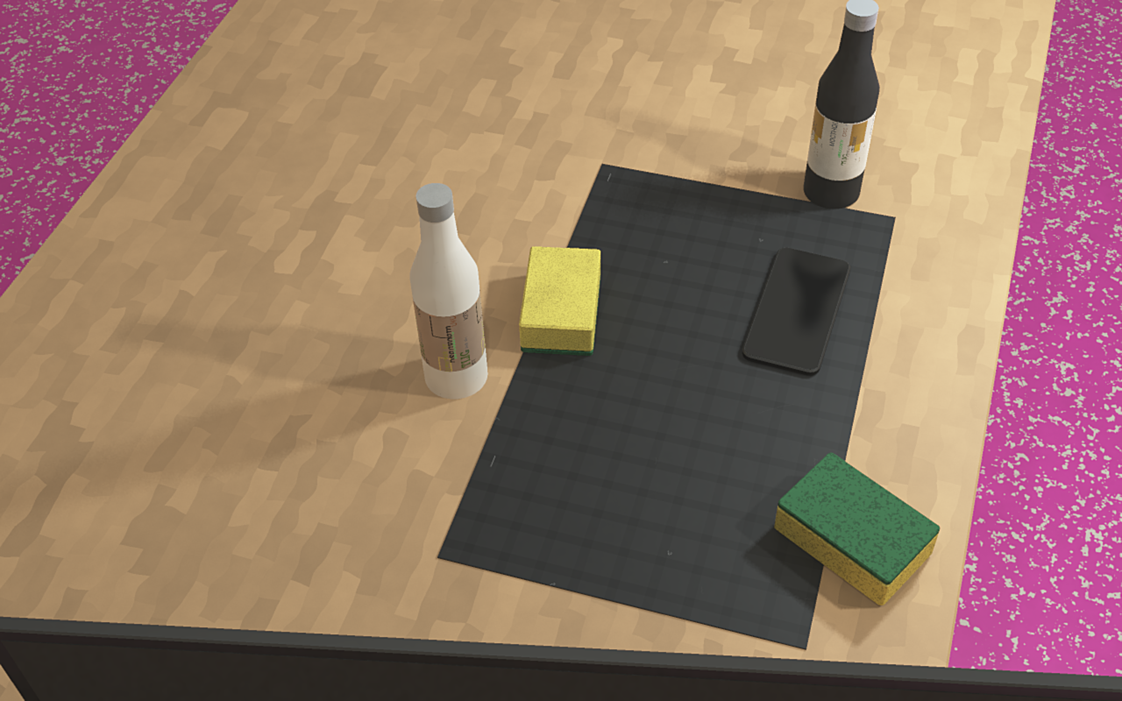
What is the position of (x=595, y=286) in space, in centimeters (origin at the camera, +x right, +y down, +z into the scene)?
(3.3, -6.1, 134.1)

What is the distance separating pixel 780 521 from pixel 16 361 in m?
0.74

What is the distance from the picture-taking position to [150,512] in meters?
1.23

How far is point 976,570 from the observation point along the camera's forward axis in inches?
79.57

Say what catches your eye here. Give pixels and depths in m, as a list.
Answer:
- sponge [560,300]: 1.329 m
- bottle [447,300]: 1.205 m

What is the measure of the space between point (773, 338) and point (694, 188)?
0.755ft

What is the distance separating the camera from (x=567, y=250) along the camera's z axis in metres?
1.37

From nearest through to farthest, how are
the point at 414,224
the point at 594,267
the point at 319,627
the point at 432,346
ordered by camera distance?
the point at 319,627, the point at 432,346, the point at 594,267, the point at 414,224

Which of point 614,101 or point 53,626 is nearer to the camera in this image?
point 53,626

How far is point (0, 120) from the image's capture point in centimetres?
273.9

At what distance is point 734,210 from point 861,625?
496 mm

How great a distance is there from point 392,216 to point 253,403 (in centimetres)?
27.4

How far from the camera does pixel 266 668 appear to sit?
2.179ft

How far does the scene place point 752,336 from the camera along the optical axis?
4.385 ft

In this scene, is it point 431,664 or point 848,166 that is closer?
point 431,664

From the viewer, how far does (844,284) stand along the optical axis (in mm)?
1379

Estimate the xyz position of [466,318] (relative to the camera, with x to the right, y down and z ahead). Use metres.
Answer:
(-0.083, -0.028, 1.231)

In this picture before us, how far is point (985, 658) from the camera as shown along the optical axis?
1.93 m
